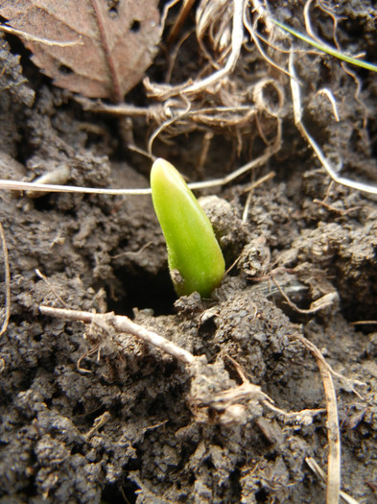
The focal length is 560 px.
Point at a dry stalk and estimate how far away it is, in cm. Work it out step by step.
Location: (199, 368)
Endpoints: (39, 306), (250, 410)
Size in pixels = √((250 - 39)² + (410 - 306)²) = 235 px
True size ≈ 3.9 cm
Distance from the camera = focal length × true size / size in pixels = 560 × 3.9 / 235 = 9.3 cm
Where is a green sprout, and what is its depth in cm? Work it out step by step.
Location: (185, 233)
Endpoints: (159, 158), (207, 297)
Size in pixels = √((207 - 159)² + (297 - 158)²) = 147 px
True size ≈ 2.9 cm
Distance from the camera = focal length × true size / size in pixels = 560 × 2.9 / 147 = 11.0 cm
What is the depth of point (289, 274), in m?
0.12
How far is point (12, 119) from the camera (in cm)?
12.7
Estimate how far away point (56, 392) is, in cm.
10.6
